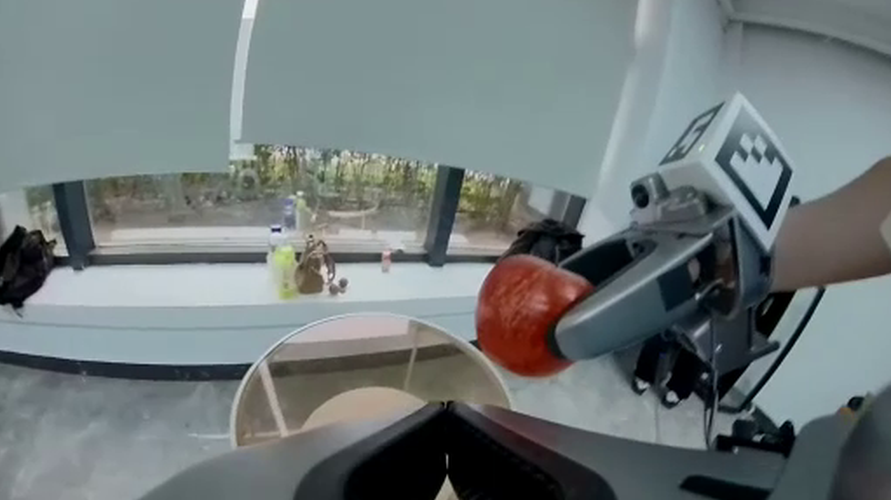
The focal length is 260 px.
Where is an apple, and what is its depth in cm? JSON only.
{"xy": [525, 316], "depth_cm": 14.4}
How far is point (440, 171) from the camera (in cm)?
119.4
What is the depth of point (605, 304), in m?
0.116
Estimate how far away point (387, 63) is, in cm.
78.4
